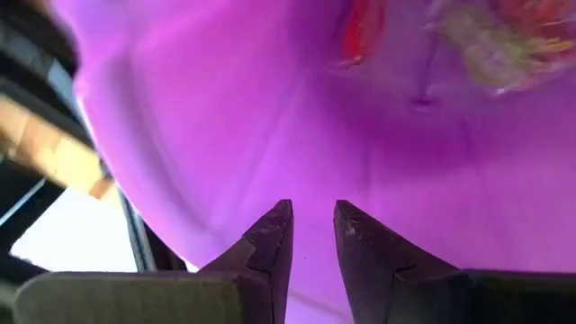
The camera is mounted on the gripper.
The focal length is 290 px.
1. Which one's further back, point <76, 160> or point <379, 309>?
point <76, 160>
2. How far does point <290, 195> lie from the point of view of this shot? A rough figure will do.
~7 inches
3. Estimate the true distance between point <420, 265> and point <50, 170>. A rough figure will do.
~14 inches
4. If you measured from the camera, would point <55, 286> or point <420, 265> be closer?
point <55, 286>
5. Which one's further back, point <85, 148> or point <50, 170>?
point <50, 170>
